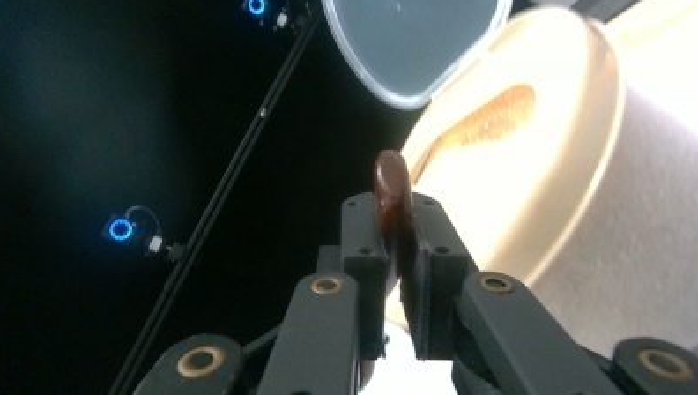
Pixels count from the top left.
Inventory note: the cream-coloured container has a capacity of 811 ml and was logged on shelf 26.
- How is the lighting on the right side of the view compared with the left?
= Much brighter, partly overexposed
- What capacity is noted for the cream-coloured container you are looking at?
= 811 ml
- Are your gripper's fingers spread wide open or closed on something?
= Closed on a brown object
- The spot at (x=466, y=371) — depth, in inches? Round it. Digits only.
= 3
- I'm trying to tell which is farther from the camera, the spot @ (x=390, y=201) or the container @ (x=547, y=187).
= container
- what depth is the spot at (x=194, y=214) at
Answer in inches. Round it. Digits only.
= 46
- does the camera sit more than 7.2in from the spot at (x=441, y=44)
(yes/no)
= yes
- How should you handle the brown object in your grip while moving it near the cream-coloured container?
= Hold it firmly and avoid hitting the rim
